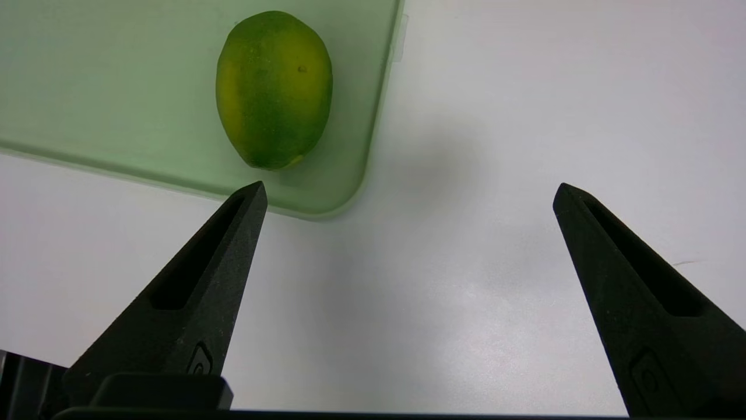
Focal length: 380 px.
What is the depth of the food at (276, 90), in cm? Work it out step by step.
Real span ≈ 5.9 cm
Endpoints: (215, 84), (331, 96)
Apparent span = √((331 - 215)² + (96 - 84)²) = 117 px
Depth = focal length · real span / apparent span = 380 · 5.9 / 117 = 19.2 cm
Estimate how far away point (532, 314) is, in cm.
23.7
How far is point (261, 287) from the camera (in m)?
0.253
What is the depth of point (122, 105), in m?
0.257
